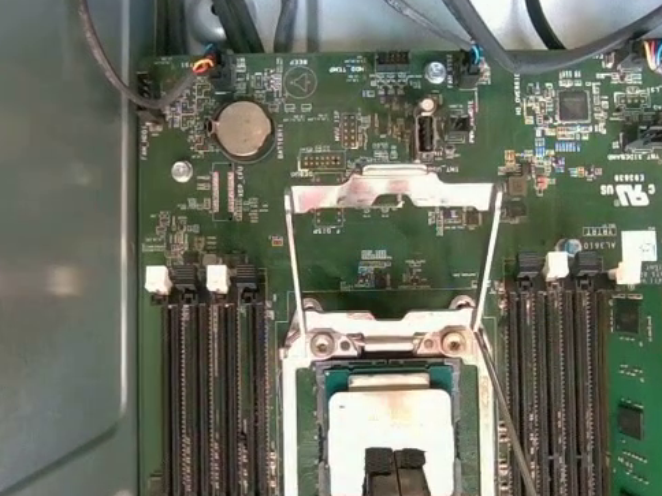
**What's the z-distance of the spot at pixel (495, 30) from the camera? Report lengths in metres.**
Roughly 0.214 m

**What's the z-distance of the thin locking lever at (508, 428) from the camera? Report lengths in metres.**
Roughly 0.189 m

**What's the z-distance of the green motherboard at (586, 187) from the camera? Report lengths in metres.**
Roughly 0.196 m

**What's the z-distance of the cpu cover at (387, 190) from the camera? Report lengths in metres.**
Roughly 0.191 m

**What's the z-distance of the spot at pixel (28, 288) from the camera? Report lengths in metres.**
Roughly 0.142 m

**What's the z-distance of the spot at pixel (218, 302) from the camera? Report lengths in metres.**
Roughly 0.195 m

